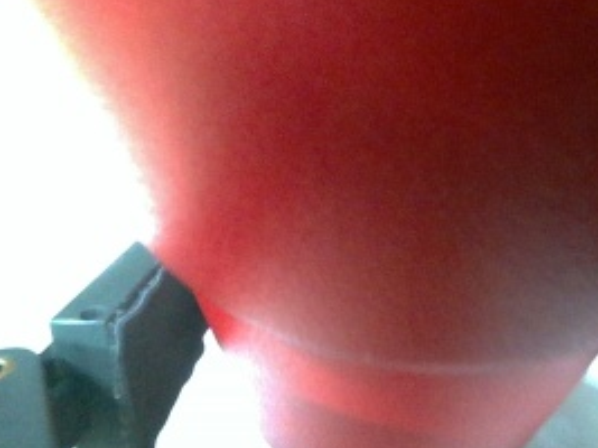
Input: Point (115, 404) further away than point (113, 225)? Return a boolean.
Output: false
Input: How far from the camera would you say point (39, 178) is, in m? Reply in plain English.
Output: 0.202 metres from the camera.
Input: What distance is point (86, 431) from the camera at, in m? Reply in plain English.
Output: Maybe 0.072 metres.
